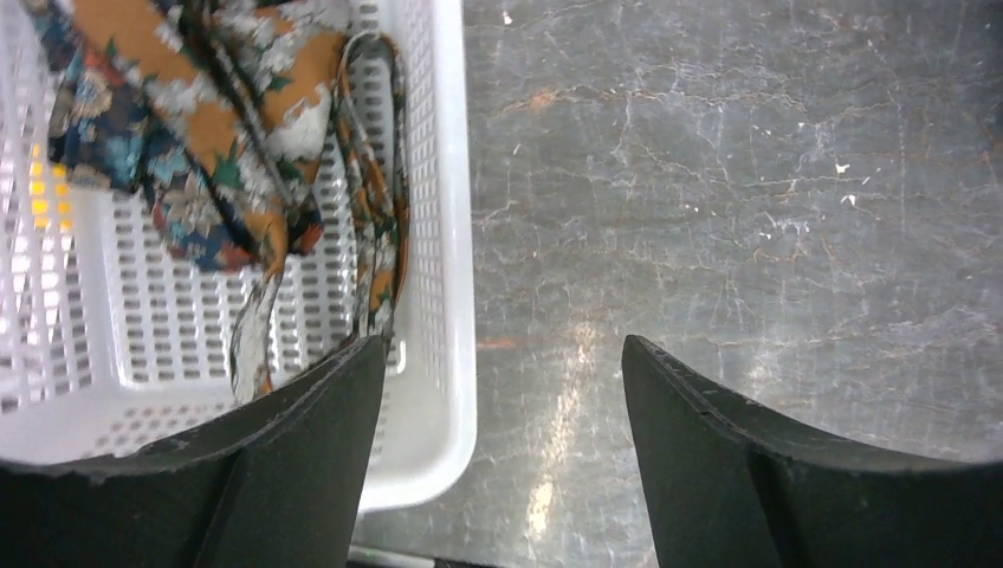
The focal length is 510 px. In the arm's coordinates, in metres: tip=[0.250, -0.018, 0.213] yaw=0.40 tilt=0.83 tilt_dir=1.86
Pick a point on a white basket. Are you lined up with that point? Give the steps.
White basket: at (457, 178)
Where the gripper would land, going straight down: (471, 295)
Gap right in the image: about -0.010 m
Gap up in the image: about 0.064 m
Image right, in the arm's axes = (cos(yaw), sin(yaw)) = (cos(0.40), sin(0.40)) = (0.921, 0.389)
Image up, in the arm's axes = (-sin(yaw), cos(yaw)) = (-0.389, 0.921)
Move = gap right * image right + gap up * image up = -0.010 * (0.921, 0.389) + 0.064 * (-0.389, 0.921) = (-0.034, 0.055) m
New position = tip + move = (0.250, -0.018) + (-0.034, 0.055) = (0.216, 0.037) m
Distance to move = sqrt((-0.034)^2 + 0.055^2) = 0.065 m
Lined up (within 0.02 m)? 0.065 >= 0.02, so no
